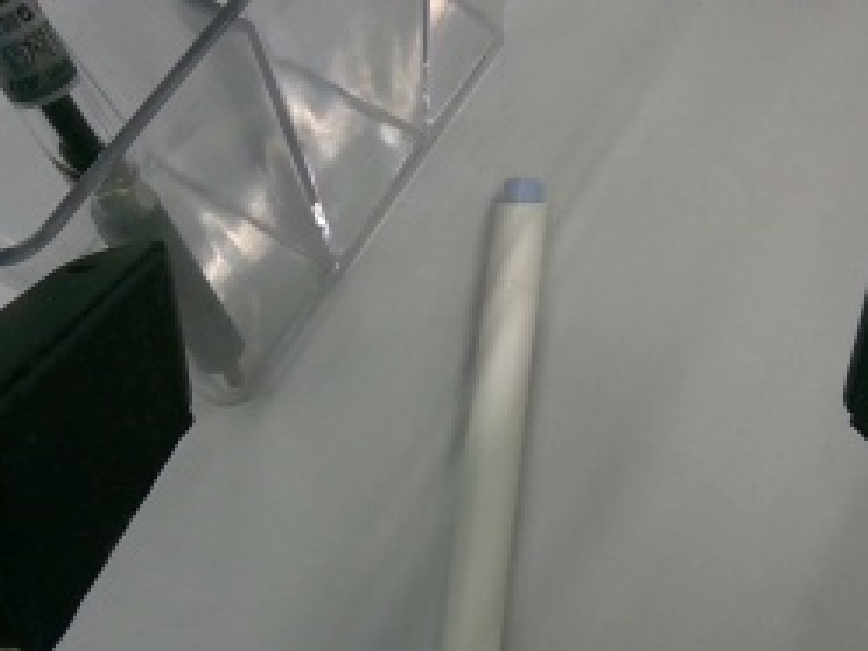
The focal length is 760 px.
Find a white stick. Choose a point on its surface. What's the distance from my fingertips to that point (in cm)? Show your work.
Where the fingertips would meet: at (533, 321), depth ≈ 11.2 cm
White stick: at (519, 225), depth ≈ 18.4 cm
Forward = object depth - fingertip depth = 18.4 - 11.2 = 7.2 cm
Right of the fingertips ≈ 0.3 cm
Down from the fingertips ≈ -2.2 cm
Straight-line distance = √(forward² + right² + down²) = √(7.2² + 0.3² + (-2.2)²) = 7.5 cm
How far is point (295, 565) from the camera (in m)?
0.171
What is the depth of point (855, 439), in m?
0.182
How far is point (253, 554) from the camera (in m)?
0.172
